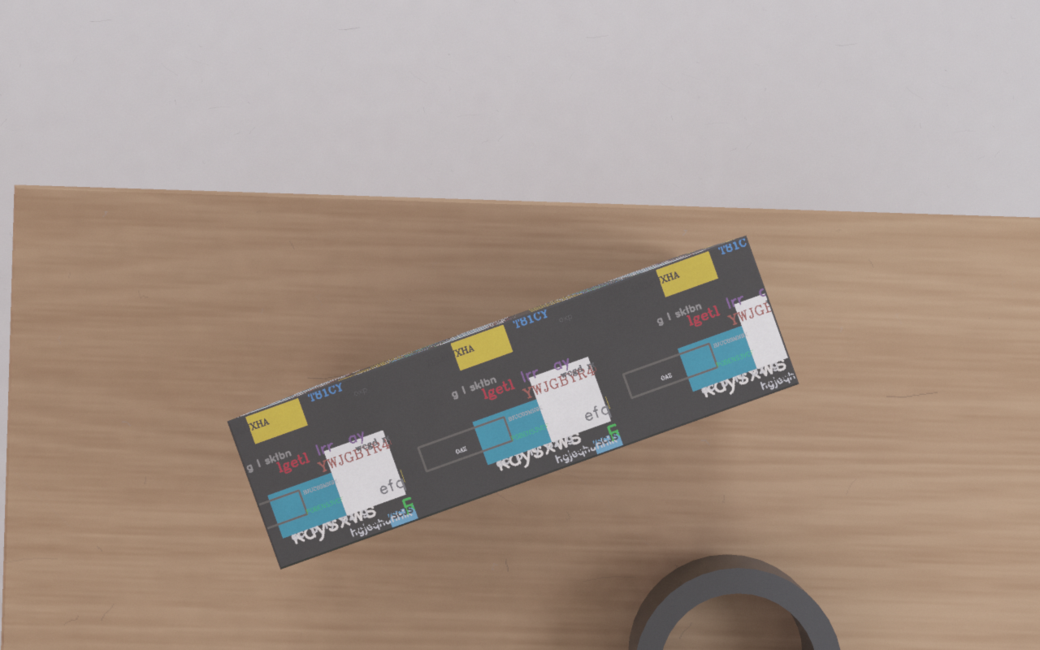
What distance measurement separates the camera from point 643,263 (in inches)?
36.40

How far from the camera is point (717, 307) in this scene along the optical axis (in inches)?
25.72

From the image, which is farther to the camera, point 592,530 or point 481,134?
point 481,134

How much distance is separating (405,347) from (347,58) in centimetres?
76.4

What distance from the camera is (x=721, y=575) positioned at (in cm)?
87.8

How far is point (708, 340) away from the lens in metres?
0.654

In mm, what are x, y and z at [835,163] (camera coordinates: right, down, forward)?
(283, -145, 1642)

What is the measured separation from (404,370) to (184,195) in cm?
31.0

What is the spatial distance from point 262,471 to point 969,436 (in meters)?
0.419

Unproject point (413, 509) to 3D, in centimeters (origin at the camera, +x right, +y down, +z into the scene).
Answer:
(-3.8, 6.6, 65.4)

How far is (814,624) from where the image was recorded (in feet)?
2.882

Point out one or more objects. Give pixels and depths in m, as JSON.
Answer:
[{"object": "box", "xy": [513, 400], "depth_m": 0.654}]

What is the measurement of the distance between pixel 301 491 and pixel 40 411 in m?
0.318

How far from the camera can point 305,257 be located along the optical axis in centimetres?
92.4

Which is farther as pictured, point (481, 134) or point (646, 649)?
point (481, 134)

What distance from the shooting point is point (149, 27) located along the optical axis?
1640 mm

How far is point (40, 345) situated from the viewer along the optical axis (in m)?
0.925
